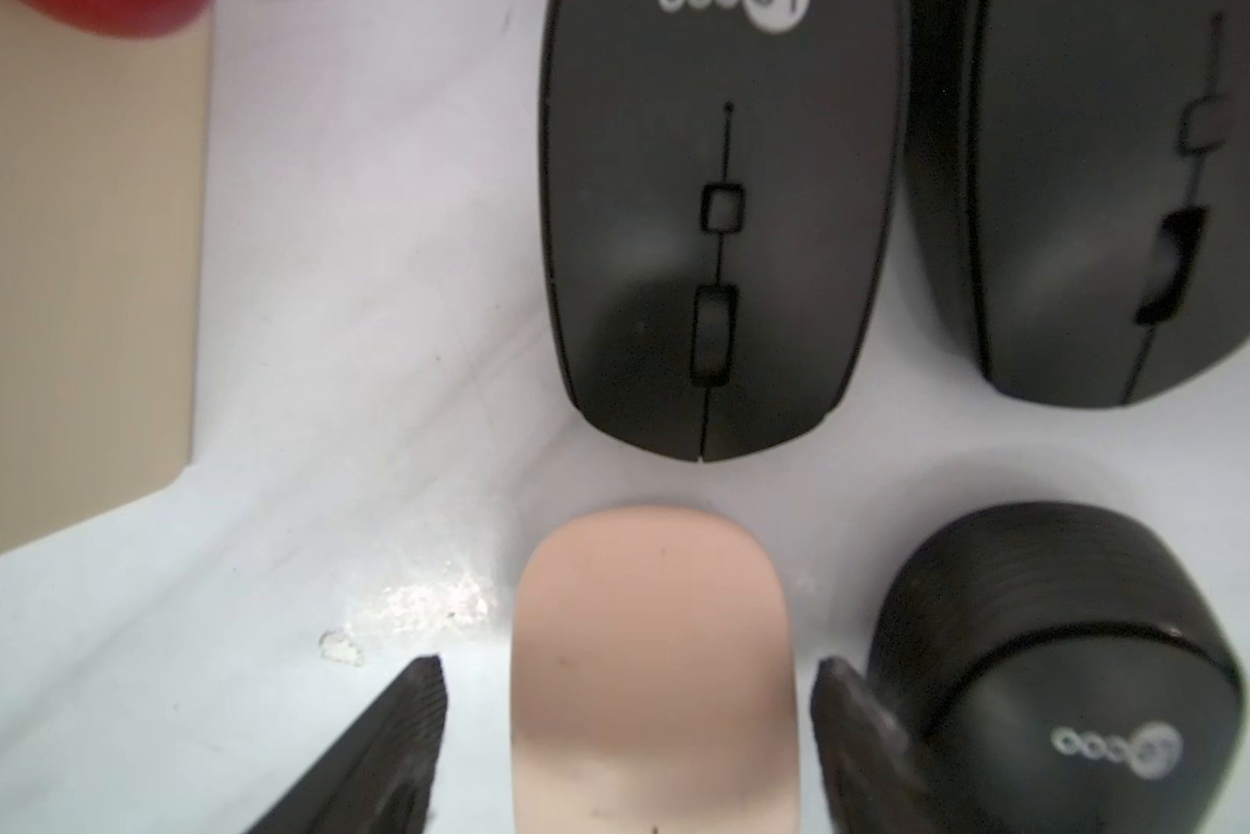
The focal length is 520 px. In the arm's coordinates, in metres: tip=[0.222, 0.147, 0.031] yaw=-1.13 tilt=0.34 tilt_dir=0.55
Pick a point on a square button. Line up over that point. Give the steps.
Square button: at (1208, 115)
Going straight down, the gripper lands at: (629, 693)
Offset right in the image ≈ 0.083 m
Offset up in the image ≈ 0.091 m
Image right, in the arm's axes = (cos(yaw), sin(yaw)) = (cos(-1.13), sin(-1.13)) = (0.427, -0.904)
Image up, in the arm's axes = (-sin(yaw), cos(yaw)) = (0.904, 0.427)
Move = offset right × image right + offset up × image up = 0.083 × (0.427, -0.904) + 0.091 × (0.904, 0.427) = (0.118, -0.036) m
Goal = tip + move = (0.222, 0.147) + (0.118, -0.036) = (0.340, 0.111) m
Distance to move = √(0.118² + (-0.036)²) = 0.123 m
Lined up already (within 0.02 m)? 0.123 ≥ 0.02, so no
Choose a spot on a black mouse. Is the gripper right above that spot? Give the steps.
Black mouse: at (722, 95)
Going straight down, the gripper lands at: (629, 693)
Offset right in the image ≈ 0.012 m
Offset up in the image ≈ 0.094 m
Image right, in the arm's axes = (cos(yaw), sin(yaw)) = (cos(-1.13), sin(-1.13)) = (0.427, -0.904)
Image up, in the arm's axes = (-sin(yaw), cos(yaw)) = (0.904, 0.427)
Move = offset right × image right + offset up × image up = 0.012 × (0.427, -0.904) + 0.094 × (0.904, 0.427) = (0.090, 0.029) m
Goal = tip + move = (0.222, 0.147) + (0.090, 0.029) = (0.312, 0.176) m
Distance to move = √(0.090² + 0.029²) = 0.095 m
Lined up (within 0.02 m)? 0.095 ≥ 0.02, so no
